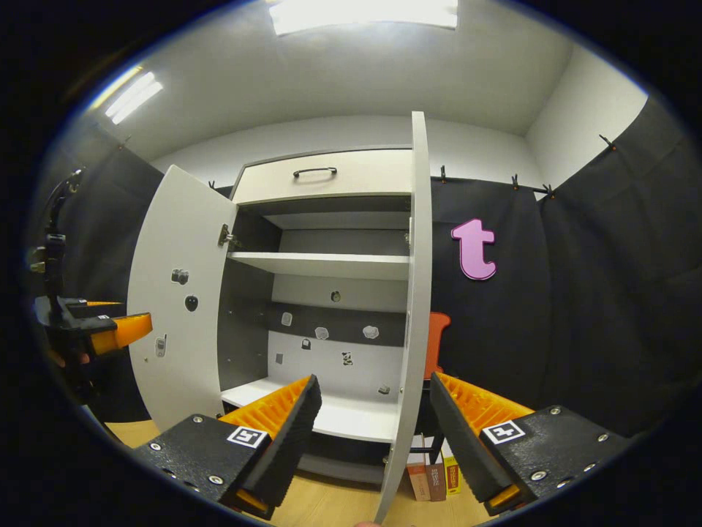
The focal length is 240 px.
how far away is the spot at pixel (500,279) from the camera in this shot approx. 0.78 m
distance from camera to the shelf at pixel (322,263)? approx. 0.54 m
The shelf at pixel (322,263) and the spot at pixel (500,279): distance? approx. 0.69 m
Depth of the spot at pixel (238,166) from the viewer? approx. 2.03 m
